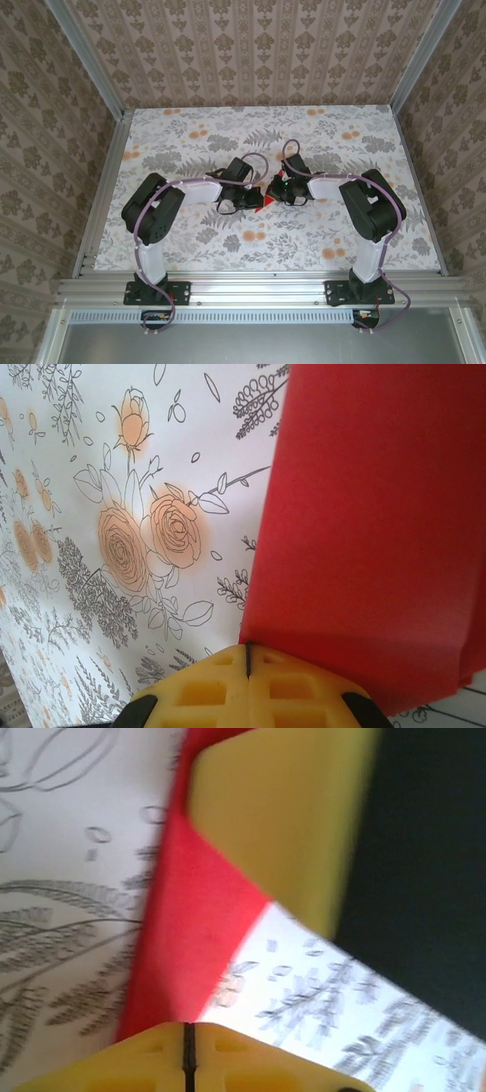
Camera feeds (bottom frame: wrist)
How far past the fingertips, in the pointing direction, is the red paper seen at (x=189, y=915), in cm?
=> 1.6 cm
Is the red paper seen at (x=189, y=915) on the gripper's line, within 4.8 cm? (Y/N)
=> Y
